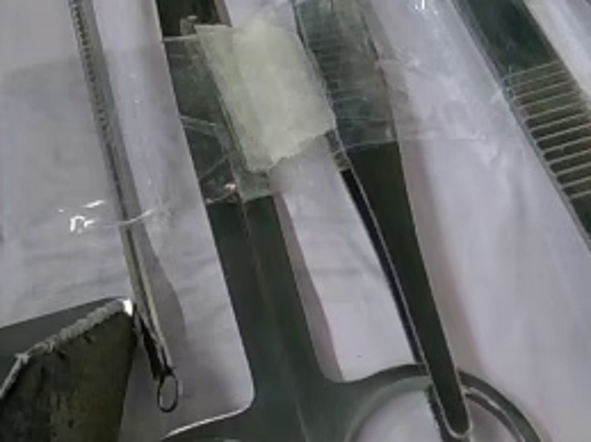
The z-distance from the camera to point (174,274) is 11 centimeters.
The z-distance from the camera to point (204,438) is 9 centimeters.
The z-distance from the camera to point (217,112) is 12 centimeters.
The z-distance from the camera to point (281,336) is 10 centimeters.
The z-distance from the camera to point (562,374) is 10 centimeters.
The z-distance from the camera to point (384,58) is 13 centimeters.
